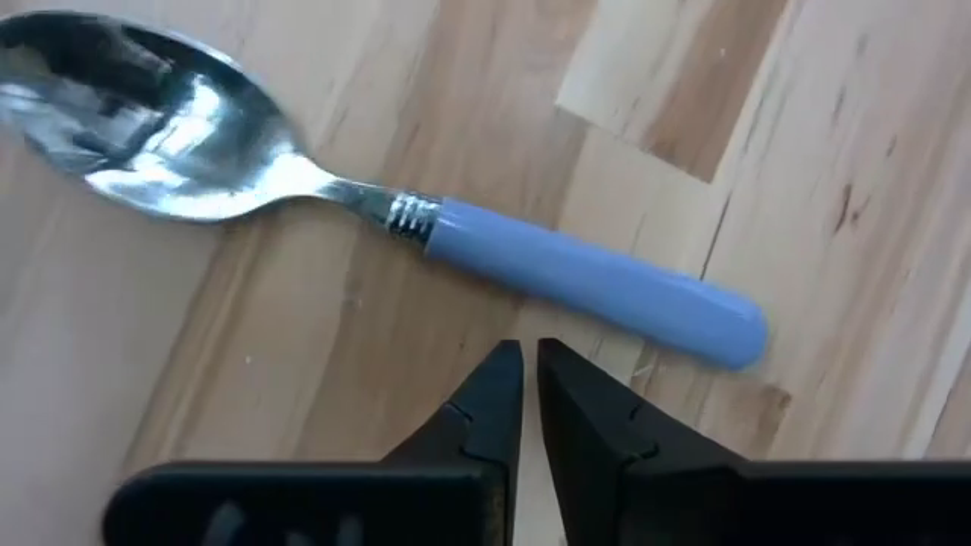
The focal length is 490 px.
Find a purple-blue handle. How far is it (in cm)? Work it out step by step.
Position in the image: (686, 313)
Opposite edges: (589, 313), (612, 252)
Apparent size = sqrt((612 - 589)^2 + (313 - 252)^2) = 65 px
Actual size ≈ 1.4 cm
Depth = focal length * actual size / apparent size = 490 * 1.4 / 65 = 10.6 cm
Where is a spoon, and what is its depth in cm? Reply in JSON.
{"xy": [137, 106], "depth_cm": 9.3}
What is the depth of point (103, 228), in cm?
9.9
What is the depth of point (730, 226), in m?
0.123
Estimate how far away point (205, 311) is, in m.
0.103
